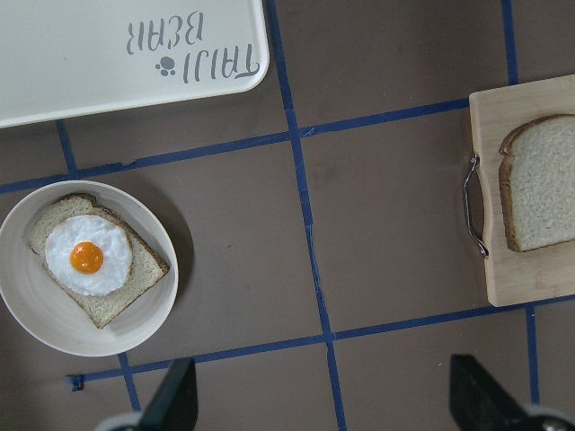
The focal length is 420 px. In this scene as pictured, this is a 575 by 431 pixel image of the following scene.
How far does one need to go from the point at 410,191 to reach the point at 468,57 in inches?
6.00

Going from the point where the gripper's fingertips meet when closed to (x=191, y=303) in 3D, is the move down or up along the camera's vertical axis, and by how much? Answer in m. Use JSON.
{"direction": "down", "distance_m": 0.045}

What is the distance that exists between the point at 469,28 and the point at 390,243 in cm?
24.1

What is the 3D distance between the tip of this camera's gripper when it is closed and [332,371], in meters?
0.366

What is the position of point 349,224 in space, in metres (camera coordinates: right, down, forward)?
(0.063, 0.013, 0.466)

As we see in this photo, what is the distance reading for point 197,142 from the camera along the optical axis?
449 mm

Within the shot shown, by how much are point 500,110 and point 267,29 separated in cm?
25.6

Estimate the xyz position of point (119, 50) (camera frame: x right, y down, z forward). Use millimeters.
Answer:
(-180, -168, 430)

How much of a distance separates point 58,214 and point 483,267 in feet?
1.560

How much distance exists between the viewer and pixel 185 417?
0.130 m

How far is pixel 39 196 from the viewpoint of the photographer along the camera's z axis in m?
0.437

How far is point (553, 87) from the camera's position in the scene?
1.403 feet

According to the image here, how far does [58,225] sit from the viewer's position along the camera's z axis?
44.3 cm

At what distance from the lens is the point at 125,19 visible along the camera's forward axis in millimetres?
425

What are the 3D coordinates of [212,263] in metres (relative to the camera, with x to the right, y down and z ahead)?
(-0.092, 0.058, 0.474)

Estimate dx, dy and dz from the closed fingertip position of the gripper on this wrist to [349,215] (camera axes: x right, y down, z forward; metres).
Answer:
(0.052, -0.057, 0.305)

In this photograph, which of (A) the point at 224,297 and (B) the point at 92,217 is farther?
(A) the point at 224,297

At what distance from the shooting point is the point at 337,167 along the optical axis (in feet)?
1.491

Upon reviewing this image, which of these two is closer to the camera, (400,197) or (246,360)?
(400,197)

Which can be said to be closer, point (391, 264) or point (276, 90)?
point (276, 90)

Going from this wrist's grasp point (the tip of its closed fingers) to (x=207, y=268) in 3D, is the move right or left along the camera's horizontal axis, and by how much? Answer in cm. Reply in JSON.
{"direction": "left", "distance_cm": 10.9}

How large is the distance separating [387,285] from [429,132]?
17.8 cm

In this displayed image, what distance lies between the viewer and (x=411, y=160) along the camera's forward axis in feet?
1.488

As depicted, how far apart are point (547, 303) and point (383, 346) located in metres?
0.198

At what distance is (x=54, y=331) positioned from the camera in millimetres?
471
